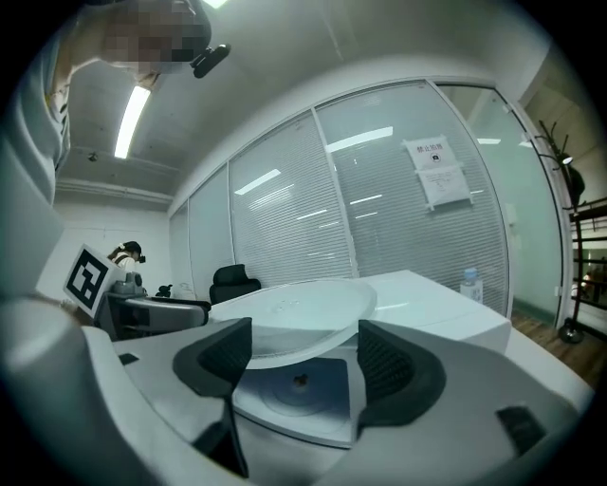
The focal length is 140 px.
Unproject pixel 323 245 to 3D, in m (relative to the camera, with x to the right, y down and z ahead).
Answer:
(0.130, -0.030, 0.931)

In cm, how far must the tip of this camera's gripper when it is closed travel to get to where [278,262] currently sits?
99.8

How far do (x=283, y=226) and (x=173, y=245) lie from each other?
98.35 inches

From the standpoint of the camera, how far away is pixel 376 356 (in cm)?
6.4

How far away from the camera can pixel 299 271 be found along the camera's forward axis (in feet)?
3.31

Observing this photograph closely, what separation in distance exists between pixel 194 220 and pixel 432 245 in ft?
8.15

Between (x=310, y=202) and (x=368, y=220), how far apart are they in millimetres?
407

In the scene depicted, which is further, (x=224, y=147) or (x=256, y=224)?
(x=224, y=147)

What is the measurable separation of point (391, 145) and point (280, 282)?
123.9 cm

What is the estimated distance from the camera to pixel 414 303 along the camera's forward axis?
13.7 centimetres

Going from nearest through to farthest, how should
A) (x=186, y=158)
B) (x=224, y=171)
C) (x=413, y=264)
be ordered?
(x=413, y=264) < (x=224, y=171) < (x=186, y=158)

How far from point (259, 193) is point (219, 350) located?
1.29 meters

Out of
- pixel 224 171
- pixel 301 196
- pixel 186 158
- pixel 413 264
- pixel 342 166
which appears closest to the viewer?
pixel 413 264

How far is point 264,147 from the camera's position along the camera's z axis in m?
1.16

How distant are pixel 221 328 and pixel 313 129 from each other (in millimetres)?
1343

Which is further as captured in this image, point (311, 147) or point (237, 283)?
point (237, 283)

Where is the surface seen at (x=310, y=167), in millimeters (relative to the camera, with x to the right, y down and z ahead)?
(48, -605, 964)

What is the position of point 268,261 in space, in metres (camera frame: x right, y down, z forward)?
(-0.282, 0.092, 1.124)

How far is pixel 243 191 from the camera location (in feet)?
4.12

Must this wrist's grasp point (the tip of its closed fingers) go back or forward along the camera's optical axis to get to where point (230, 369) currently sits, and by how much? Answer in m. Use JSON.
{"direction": "back", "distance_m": 0.047}

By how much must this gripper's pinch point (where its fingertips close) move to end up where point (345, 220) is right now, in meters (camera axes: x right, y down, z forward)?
(0.266, -0.236, 0.756)

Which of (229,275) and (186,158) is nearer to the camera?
(229,275)

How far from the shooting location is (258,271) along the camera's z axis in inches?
46.27

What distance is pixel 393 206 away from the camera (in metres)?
0.75

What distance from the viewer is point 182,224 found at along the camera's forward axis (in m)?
1.89

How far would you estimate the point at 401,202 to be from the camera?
722 millimetres

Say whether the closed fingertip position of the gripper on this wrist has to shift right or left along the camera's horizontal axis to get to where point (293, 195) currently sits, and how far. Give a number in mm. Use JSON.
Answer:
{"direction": "left", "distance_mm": 72}
